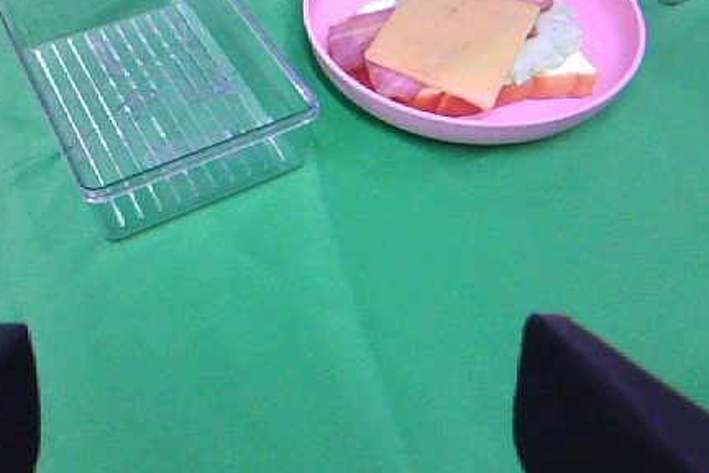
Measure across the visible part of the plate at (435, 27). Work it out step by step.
Physical span ~ 20.8 cm
Opposite edges: (306, 27), (644, 27)
Span in pixels = 644 - 306 = 338 px
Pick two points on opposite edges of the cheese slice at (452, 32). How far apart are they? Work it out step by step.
Physical span ~ 8.0 cm
Opposite edges: (396, 8), (515, 59)
Span in pixels = sqrt((515 - 396)**2 + (59 - 8)**2) = 129 px
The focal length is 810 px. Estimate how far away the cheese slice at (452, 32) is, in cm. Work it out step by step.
Distance from the camera = focal length * physical span / span in pixels = 810 * 8.0 / 129 = 50.2 cm
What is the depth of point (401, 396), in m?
0.377
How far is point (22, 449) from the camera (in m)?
0.112
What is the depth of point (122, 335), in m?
0.398
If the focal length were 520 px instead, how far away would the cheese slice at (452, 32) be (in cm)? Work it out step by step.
Distance from the camera = focal length * physical span / span in pixels = 520 * 8.0 / 129 = 32.2 cm
